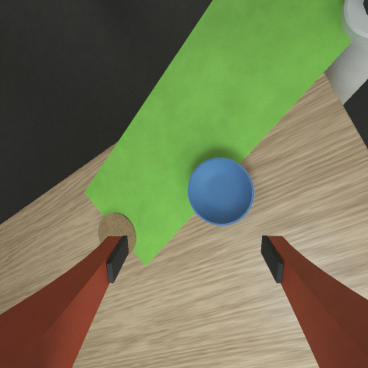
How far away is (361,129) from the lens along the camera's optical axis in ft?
2.78

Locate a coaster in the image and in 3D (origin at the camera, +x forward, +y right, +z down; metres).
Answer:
(118, 228), at (0.458, -0.131, 0.088)

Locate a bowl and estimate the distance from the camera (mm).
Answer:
(221, 191), 366 mm

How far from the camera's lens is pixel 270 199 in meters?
0.34

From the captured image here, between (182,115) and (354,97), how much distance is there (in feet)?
2.73

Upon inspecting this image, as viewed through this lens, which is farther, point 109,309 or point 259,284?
point 109,309

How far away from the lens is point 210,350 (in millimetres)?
399

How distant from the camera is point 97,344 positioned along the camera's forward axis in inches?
20.12

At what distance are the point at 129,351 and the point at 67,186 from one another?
1.233 ft

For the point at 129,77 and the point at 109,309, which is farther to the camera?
the point at 129,77

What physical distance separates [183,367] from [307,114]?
48.8cm

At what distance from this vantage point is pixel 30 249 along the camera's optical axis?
58.3cm

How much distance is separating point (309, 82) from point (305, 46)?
4.9 centimetres

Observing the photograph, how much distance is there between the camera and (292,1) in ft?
1.02

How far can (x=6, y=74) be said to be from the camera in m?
1.68

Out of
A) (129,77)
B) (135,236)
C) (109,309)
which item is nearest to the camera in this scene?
(135,236)

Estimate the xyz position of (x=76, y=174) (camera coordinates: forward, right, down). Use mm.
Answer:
(502, -234, -22)

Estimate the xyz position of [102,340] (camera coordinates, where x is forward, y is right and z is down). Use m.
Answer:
(0.505, -0.178, 0.345)

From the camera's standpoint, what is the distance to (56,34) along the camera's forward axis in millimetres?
1455
